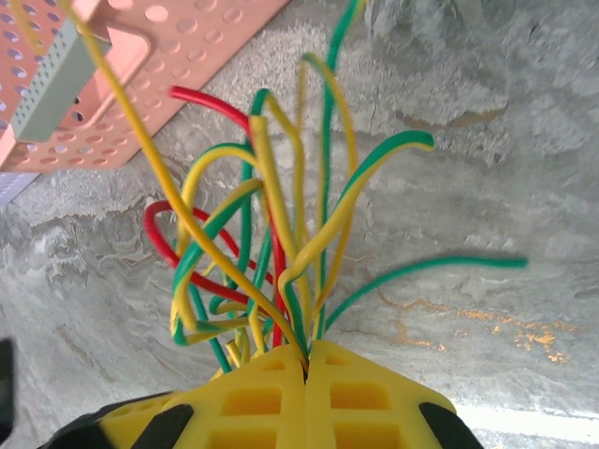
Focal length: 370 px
Distance of the surface at [11, 261] from the lens? In mm, please.
461 millimeters
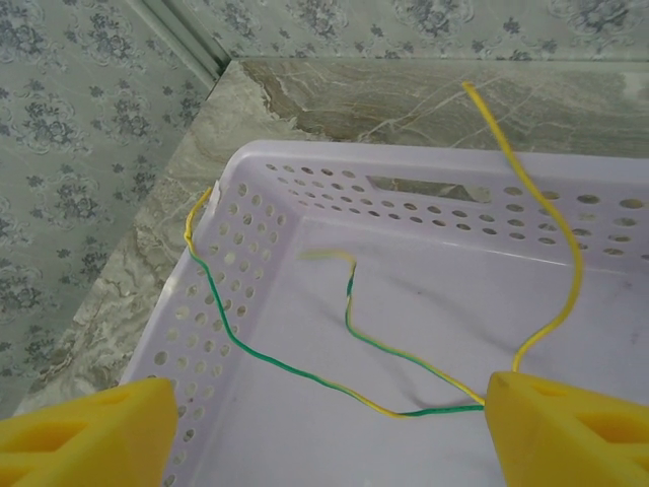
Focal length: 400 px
Distance of the surface at [60, 351] from the lens? In mm, please.
396 millimeters
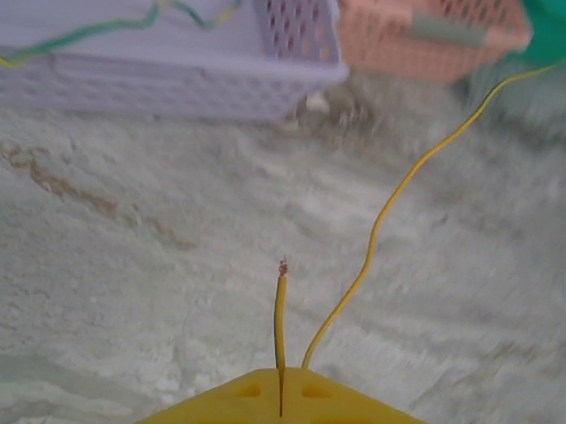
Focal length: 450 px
Distance of the surface at [362, 217] from the lens? In mm, please.
349 millimeters
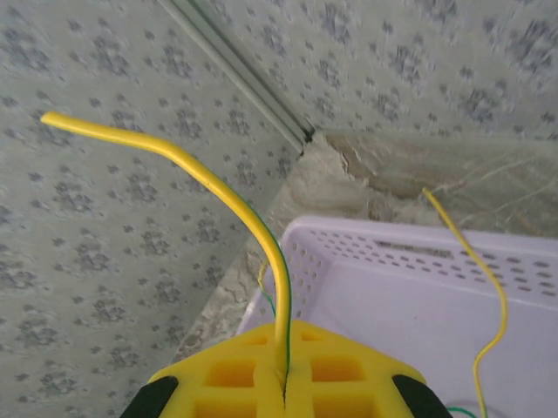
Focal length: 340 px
Distance of the surface at [366, 83] from the lens? In mm, please.
421 millimeters
